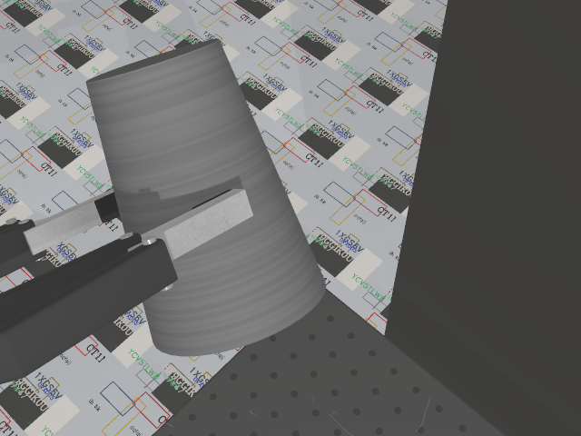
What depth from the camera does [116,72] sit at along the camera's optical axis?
0.321 meters

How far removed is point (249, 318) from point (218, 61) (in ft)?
0.327

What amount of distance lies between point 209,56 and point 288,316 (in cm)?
10.5

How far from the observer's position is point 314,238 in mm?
1692

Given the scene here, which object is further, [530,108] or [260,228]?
[530,108]

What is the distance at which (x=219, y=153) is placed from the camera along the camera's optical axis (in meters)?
0.310

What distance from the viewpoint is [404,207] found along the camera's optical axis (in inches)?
68.04

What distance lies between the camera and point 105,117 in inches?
12.27

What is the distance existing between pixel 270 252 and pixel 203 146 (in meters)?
0.049

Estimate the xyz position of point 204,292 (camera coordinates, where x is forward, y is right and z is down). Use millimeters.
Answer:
(316, -33, 29)

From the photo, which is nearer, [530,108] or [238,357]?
[530,108]

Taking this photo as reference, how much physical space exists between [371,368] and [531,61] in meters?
0.225

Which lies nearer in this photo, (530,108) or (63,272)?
(63,272)

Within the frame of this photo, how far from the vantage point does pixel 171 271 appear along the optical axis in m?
0.260

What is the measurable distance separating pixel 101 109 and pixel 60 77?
172.0cm

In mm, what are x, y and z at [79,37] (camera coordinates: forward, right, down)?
(2009, -517, -442)

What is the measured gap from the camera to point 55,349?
0.752ft

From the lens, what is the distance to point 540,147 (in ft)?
1.745

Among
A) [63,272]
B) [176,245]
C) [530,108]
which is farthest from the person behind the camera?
[530,108]

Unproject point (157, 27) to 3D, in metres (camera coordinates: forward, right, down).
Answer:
(2.022, -0.328, -0.469)

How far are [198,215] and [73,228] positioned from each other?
92 millimetres

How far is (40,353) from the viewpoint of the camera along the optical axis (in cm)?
22.6

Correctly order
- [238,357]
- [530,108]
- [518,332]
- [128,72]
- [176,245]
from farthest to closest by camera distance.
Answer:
[518,332]
[238,357]
[530,108]
[128,72]
[176,245]
